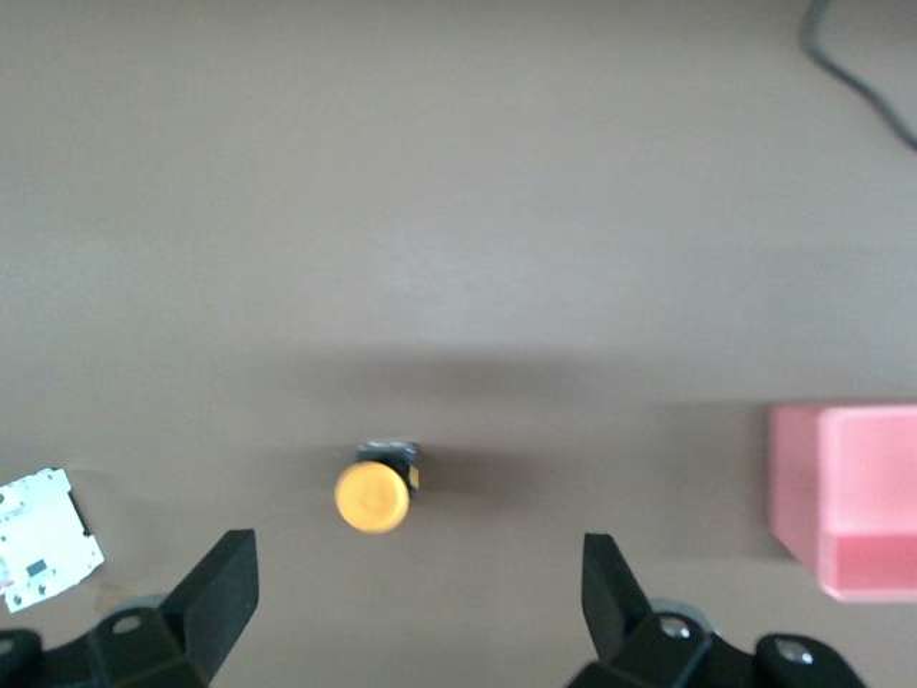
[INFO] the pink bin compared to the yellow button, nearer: The yellow button.
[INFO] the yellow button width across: 4.0cm.
